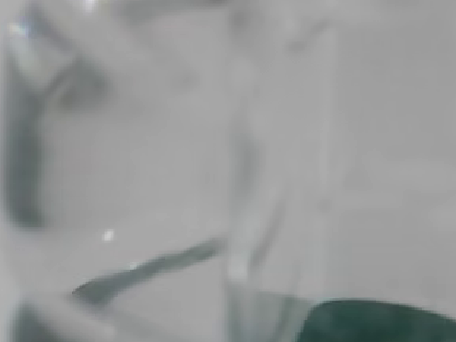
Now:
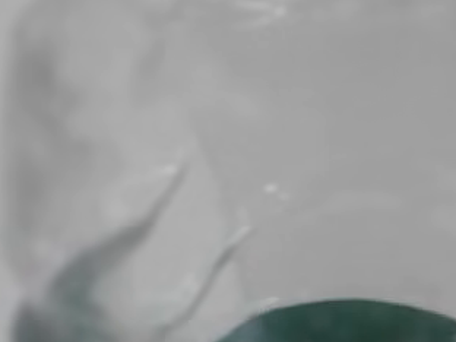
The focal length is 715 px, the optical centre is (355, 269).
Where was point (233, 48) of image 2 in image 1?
[245, 15]
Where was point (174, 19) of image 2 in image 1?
out of view
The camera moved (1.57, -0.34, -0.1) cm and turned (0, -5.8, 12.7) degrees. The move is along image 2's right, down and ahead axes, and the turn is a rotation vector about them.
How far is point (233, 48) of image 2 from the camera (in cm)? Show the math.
In image 1: (245, 15)
Lens distortion: small
Without the rotation = (245, 15) rotated by (0, 5.8, -12.7) degrees = (265, 41)
Parallax in x = 265 − 233 = 32 px
Pixels from centre = 265 − 355 = -90 px
Depth = (focal length × move right − pixels from centre × move ahead) ÷ parallax = (715 × 1.57 − (-90) × (-0.1)) ÷ 32 = (1122.55 − 9) ÷ 32 = 1113.55 ÷ 32 = 34.8 cm
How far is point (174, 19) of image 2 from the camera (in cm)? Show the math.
In image 1: out of view, so can't triangulate
Estimated depth ≈ 33.7 cm
